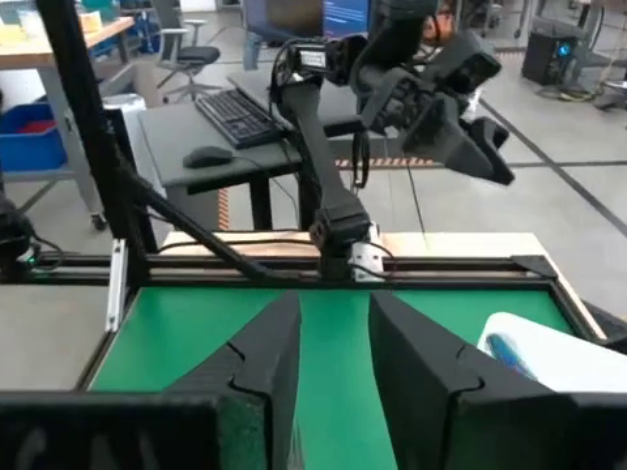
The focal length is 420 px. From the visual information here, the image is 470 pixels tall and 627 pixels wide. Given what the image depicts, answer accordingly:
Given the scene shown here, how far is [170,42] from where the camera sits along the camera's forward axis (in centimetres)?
402.1

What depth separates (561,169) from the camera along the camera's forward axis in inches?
119.96

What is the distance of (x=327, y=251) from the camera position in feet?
2.36

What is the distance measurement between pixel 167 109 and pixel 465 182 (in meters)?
2.13

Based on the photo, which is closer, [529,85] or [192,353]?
[192,353]

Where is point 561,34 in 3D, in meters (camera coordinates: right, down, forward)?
(2.427, -1.971, 4.269)

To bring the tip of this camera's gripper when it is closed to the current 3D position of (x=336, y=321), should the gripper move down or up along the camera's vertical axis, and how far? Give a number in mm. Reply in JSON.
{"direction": "down", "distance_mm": 123}

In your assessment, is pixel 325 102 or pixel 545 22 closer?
pixel 325 102

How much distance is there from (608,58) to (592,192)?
2548mm

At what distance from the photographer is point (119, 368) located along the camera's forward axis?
0.61 m

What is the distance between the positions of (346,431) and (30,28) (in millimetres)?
2496

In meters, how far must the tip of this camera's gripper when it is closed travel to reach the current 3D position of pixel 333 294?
0.65

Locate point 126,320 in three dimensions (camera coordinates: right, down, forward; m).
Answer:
(-0.317, 0.145, 0.696)

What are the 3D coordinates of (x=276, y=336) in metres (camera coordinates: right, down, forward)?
(-0.007, 0.018, 0.076)

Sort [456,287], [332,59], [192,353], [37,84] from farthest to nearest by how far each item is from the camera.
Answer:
[37,84] → [456,287] → [192,353] → [332,59]

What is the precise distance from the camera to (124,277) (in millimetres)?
716

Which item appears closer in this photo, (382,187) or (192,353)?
(192,353)

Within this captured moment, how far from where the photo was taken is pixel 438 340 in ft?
0.25

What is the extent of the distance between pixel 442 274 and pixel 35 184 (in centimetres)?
306.3

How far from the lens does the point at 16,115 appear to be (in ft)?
7.43

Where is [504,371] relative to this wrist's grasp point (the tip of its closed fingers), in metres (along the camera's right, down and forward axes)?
(0.025, 0.002, -0.042)

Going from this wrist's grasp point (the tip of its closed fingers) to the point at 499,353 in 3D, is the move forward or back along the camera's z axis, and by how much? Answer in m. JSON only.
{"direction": "forward", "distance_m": 0.478}

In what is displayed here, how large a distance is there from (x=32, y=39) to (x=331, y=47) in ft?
7.18

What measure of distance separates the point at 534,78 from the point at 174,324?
509.7 centimetres

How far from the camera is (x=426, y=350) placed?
0.07 metres

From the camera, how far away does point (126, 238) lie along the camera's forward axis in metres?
0.71

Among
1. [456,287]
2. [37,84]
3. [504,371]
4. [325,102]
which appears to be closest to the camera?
[504,371]
